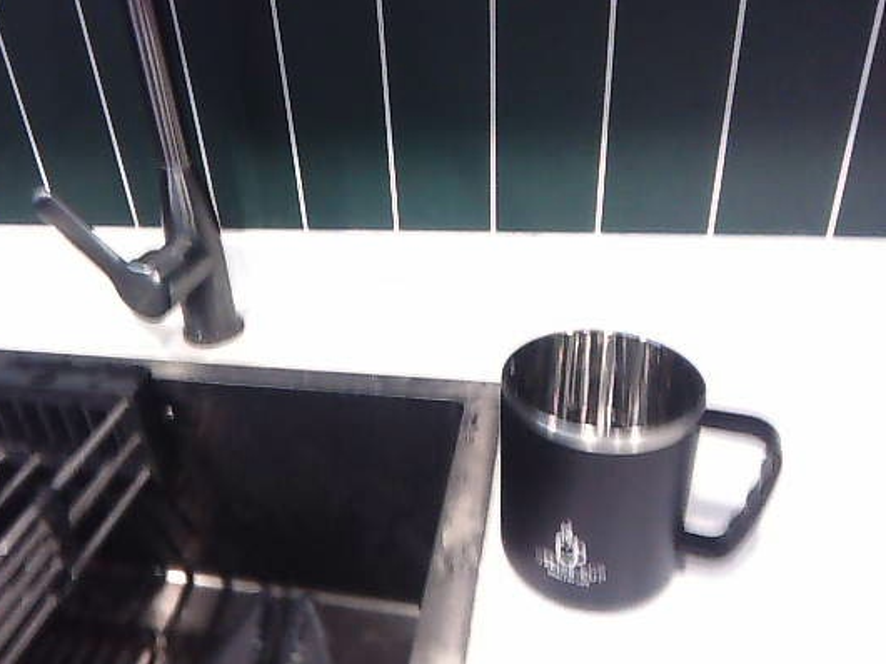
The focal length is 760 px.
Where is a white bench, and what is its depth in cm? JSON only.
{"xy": [753, 631], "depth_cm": 33.8}
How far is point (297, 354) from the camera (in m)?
0.57
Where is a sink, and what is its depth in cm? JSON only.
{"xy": [302, 481], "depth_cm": 55.6}
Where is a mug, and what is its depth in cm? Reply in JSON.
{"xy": [603, 464], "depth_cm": 30.1}
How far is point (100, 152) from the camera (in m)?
0.62
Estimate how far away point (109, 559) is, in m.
0.67
